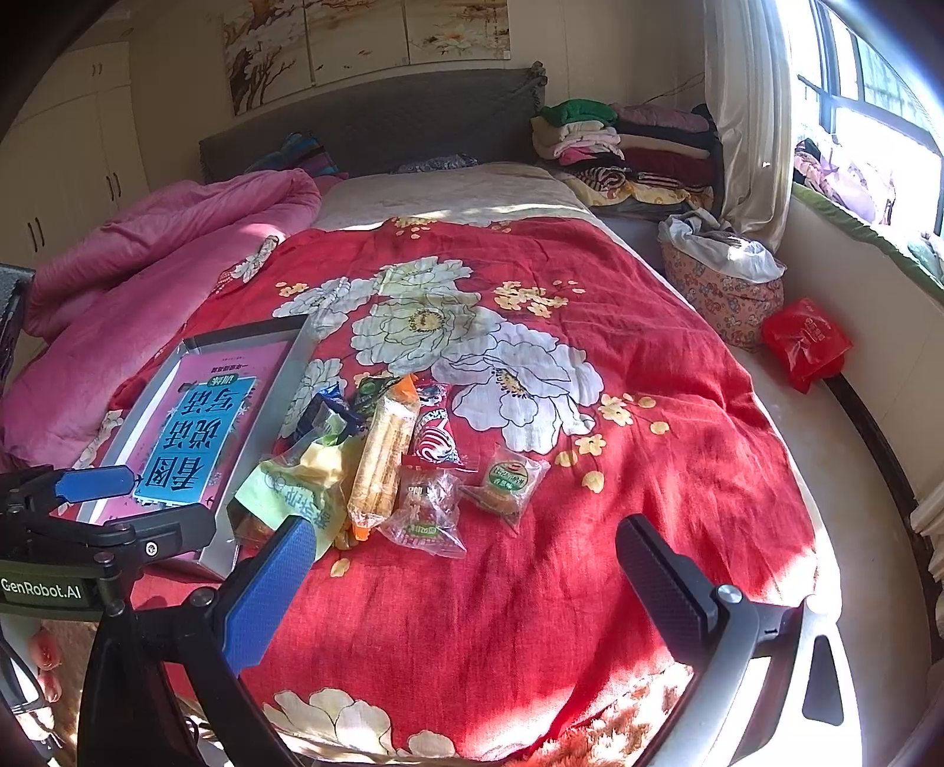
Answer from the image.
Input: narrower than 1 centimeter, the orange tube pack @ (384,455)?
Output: nope
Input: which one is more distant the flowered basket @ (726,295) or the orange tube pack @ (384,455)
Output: the flowered basket
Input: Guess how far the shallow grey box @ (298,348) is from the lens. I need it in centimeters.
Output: 34.8 centimeters
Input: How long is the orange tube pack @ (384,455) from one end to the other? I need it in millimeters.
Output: 106 millimeters
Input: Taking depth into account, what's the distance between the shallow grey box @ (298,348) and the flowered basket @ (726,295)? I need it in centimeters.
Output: 133.8 centimeters
